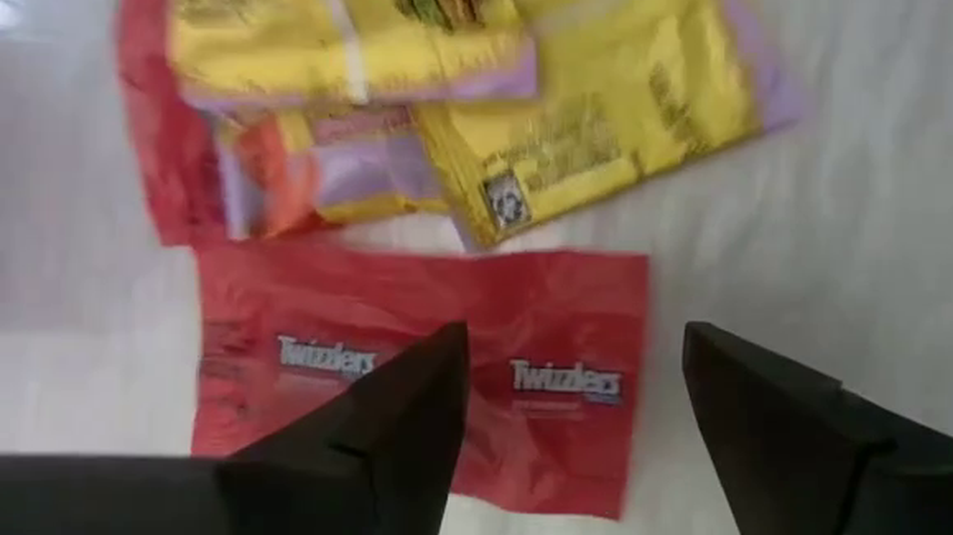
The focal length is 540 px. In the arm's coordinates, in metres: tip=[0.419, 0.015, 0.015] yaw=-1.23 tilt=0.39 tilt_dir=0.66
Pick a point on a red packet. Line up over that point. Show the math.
Red packet: at (422, 303)
Spot straight below the gripper: (582, 346)
Offset right in the picture ~ -0.037 m
Offset up in the picture ~ 0.009 m
Picture right, in the arm's axes = (cos(yaw), sin(yaw)) = (cos(-1.23), sin(-1.23)) = (0.334, -0.942)
Picture up, in the arm's axes = (-sin(yaw), cos(yaw)) = (0.942, 0.334)
Move = offset right * picture right + offset up * picture up = -0.037 * (0.334, -0.942) + 0.009 * (0.942, 0.334) = (-0.004, 0.038) m
New position = tip + move = (0.419, 0.015) + (-0.004, 0.038) = (0.415, 0.053) m
Distance to move = sqrt((-0.004)**2 + 0.038**2) = 0.038 m
Lined up already (within 0.02 m)? 0.038 >= 0.02, so no
